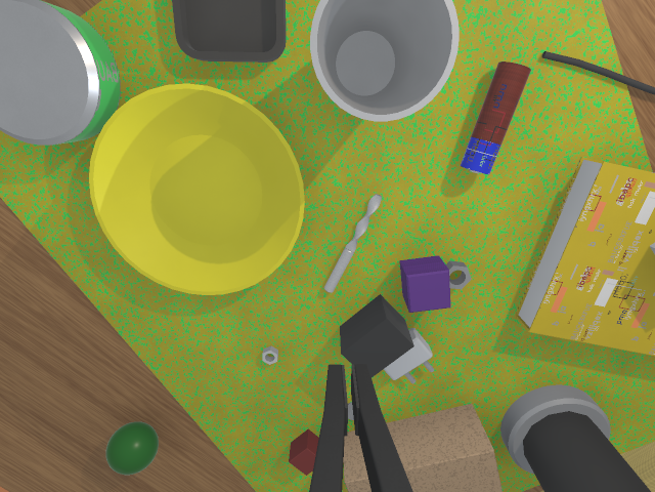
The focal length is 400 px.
Question: Of the cup at pixel (384, 53) and the nut at pixel (462, 278), which sits deeper in the scene?
Answer: the nut

Question: Of the plug at pixel (411, 359) and pixel (521, 9), which sits deeper in the scene?
Answer: the plug at pixel (411, 359)

Question: distance the plug at pixel (411, 359) and the block at pixel (375, 336)
Answer: 0.053 metres

Question: How far from the camera would you say the block at pixel (375, 336) is?
Answer: 0.295 metres

Question: Depth to the cube at pixel (425, 284), please.
Answer: 0.289 metres

Question: Distance from camera: which is greater, pixel (263, 305) or pixel (42, 58)?
Answer: pixel (263, 305)

